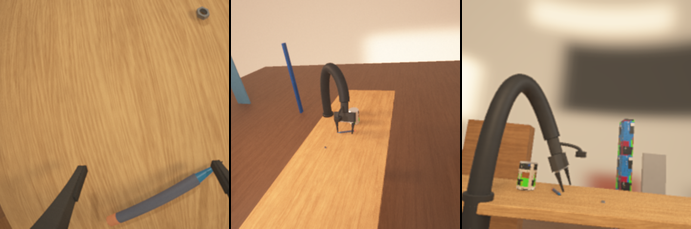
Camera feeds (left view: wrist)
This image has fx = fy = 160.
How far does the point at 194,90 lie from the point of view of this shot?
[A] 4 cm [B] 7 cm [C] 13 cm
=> C
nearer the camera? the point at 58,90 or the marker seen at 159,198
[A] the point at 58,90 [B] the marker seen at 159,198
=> B
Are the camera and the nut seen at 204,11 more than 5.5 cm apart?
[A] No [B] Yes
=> B
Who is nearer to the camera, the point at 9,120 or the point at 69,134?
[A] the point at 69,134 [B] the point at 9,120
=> A
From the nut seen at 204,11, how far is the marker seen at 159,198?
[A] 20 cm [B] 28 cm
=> A
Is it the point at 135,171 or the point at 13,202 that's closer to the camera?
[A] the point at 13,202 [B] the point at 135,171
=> B
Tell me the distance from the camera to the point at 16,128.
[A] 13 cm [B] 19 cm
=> B
